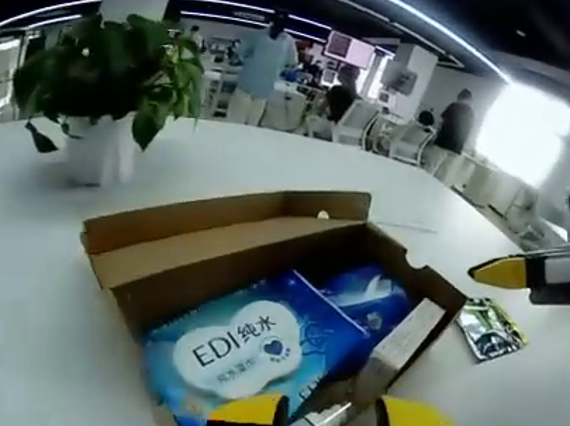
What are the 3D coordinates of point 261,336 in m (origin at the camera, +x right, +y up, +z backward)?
(-0.021, -0.097, -0.222)

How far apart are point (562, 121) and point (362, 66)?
3056mm

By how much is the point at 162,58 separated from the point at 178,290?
14.80 inches

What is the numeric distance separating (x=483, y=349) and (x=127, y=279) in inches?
16.72

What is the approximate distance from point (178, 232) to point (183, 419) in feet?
0.749

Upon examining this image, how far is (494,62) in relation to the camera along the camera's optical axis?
3465mm

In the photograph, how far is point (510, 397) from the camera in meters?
0.240

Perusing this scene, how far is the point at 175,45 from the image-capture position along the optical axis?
42.2cm

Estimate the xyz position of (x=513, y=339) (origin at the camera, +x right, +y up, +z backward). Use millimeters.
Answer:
(362, -194, -339)

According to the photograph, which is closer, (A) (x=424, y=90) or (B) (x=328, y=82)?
(B) (x=328, y=82)

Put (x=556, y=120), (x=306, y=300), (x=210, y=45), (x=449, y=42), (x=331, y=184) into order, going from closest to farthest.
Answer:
(x=306, y=300) → (x=331, y=184) → (x=556, y=120) → (x=449, y=42) → (x=210, y=45)

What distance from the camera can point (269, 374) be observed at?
19.5 cm

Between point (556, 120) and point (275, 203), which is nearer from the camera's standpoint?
point (275, 203)

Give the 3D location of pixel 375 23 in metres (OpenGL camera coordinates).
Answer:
(1.440, 3.549, -4.453)

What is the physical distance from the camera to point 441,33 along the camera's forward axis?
3534 mm

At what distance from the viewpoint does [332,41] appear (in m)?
2.802

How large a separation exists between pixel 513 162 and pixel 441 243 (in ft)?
14.147

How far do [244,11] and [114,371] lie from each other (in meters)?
6.051

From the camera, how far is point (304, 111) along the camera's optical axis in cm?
294.6

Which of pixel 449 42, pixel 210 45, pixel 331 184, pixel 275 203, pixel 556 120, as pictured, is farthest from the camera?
pixel 210 45

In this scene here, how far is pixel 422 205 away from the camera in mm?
753

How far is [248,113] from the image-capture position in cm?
267.5

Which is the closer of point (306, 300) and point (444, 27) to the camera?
point (306, 300)
